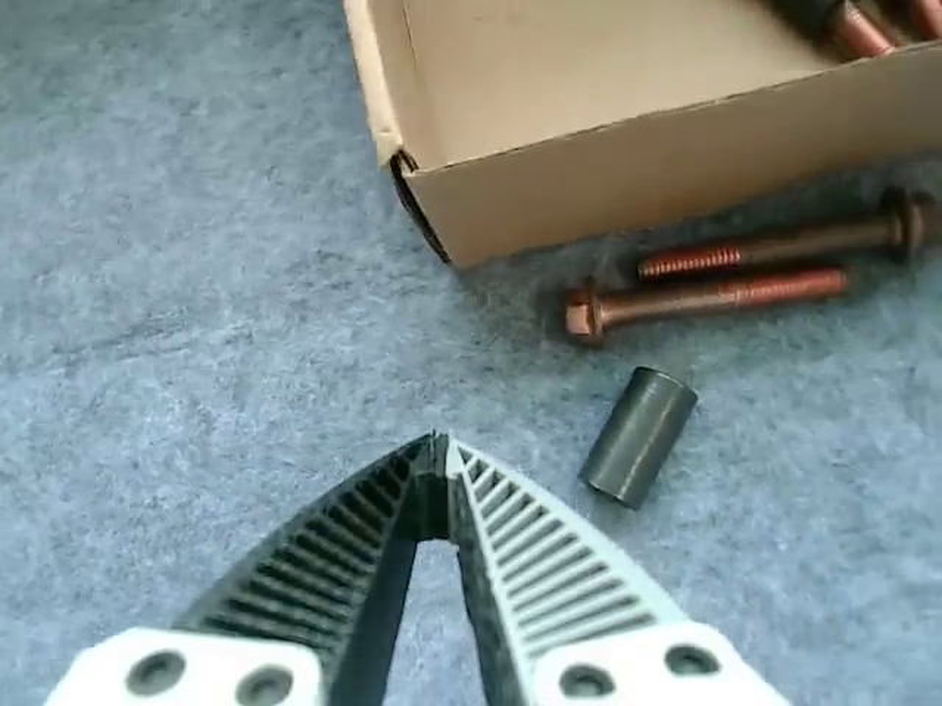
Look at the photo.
Work out how long the loose sleeve is. Tell me briefly. Somewhere around 3.4 cm.
what depth is the loose sleeve at
Tell me briefly. Approximately 16.5 cm.
Can I get the width of the loose sleeve? Tell me briefly. Just about 1.7 cm.
